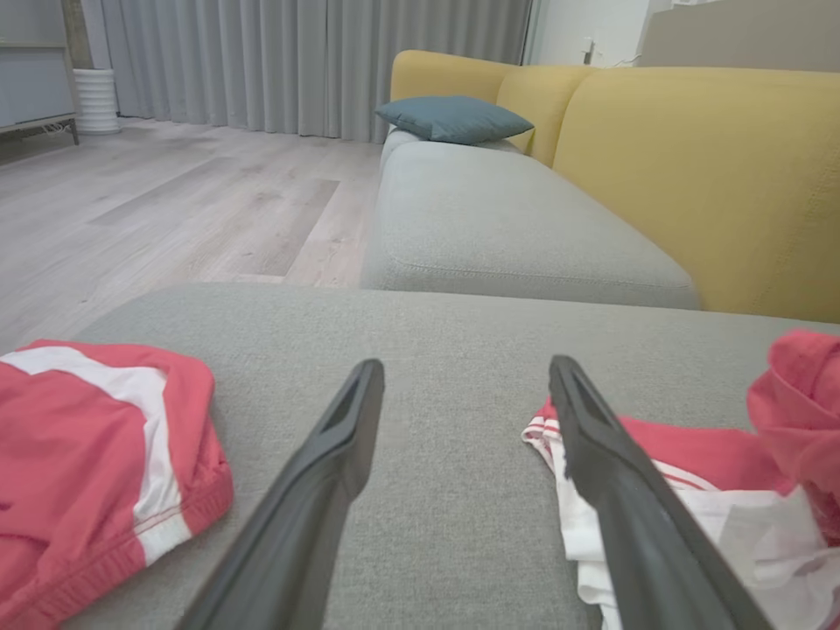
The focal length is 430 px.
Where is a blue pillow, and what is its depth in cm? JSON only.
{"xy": [451, 118], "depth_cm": 158.3}
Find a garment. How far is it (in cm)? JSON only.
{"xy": [690, 456], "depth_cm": 25.9}
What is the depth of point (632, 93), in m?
1.08
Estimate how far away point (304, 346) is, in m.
0.34
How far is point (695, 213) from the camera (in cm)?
79.9
